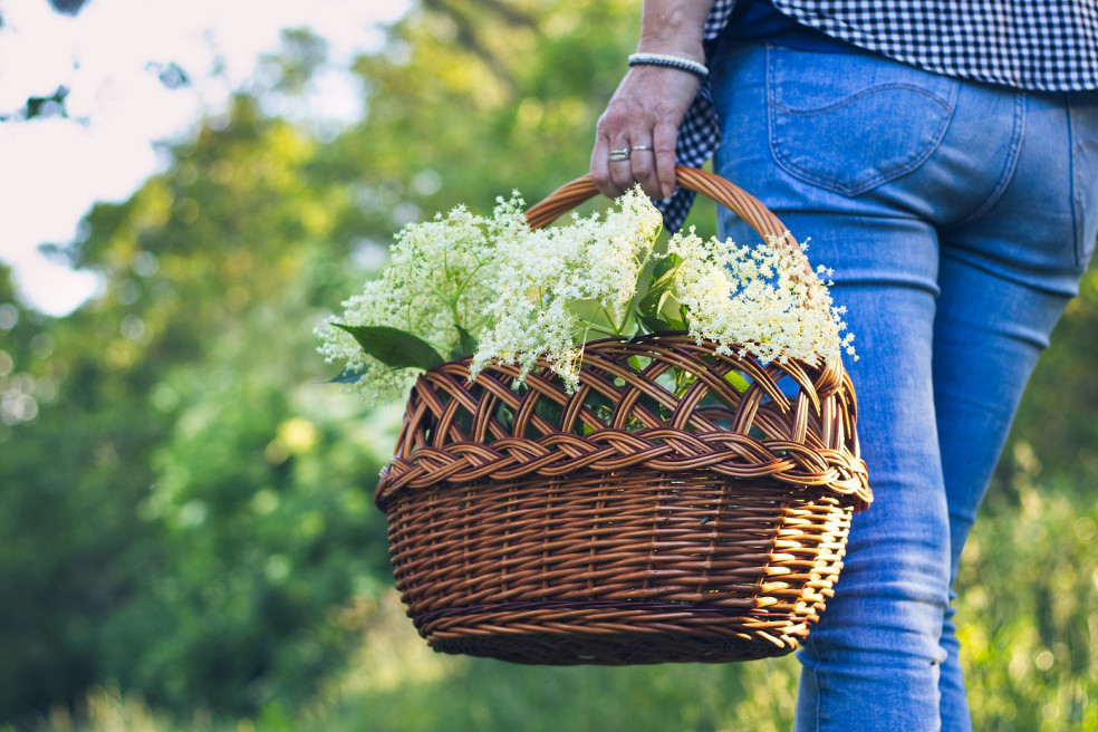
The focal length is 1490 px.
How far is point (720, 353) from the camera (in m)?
1.104
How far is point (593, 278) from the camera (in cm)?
114.3
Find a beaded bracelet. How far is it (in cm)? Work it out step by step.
Pixel: (670, 63)
Endpoints: (629, 56), (708, 69)
Size in the image = √((708 − 629)² + (69 − 56)²) = 80 px
True size ≈ 6.7 cm
Depth = focal length × true size ÷ size in the image = 1490 × 6.7 ÷ 80 = 124.8 cm
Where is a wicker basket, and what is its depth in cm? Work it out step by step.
Pixel: (624, 497)
Endpoints: (389, 537), (858, 460)
Size in the image = √((858 − 389)² + (537 − 460)²) = 475 px
True size ≈ 35.9 cm
Depth = focal length × true size ÷ size in the image = 1490 × 35.9 ÷ 475 = 112.6 cm
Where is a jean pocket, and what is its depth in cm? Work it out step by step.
Pixel: (854, 116)
Endpoints: (769, 112), (947, 123)
Size in the image = √((947 − 769)² + (123 − 112)²) = 178 px
True size ≈ 14.7 cm
Depth = focal length × true size ÷ size in the image = 1490 × 14.7 ÷ 178 = 123.1 cm
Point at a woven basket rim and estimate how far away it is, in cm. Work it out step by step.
Pixel: (628, 444)
Endpoints: (391, 461), (853, 437)
Size in the image = √((853 − 391)² + (461 − 437)²) = 463 px
True size ≈ 34.6 cm
Depth = focal length × true size ÷ size in the image = 1490 × 34.6 ÷ 463 = 111.3 cm
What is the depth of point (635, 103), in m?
1.255
